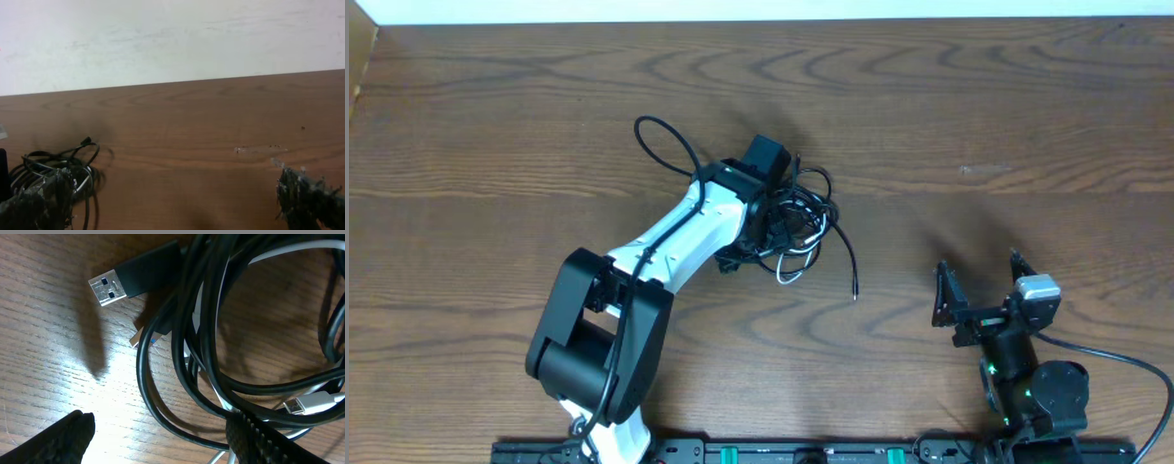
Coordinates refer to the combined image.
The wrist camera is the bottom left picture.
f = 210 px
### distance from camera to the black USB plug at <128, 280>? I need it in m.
about 0.088 metres

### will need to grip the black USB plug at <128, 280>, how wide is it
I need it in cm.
about 1.4 centimetres

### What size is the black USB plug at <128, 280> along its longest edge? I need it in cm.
about 4.0 centimetres

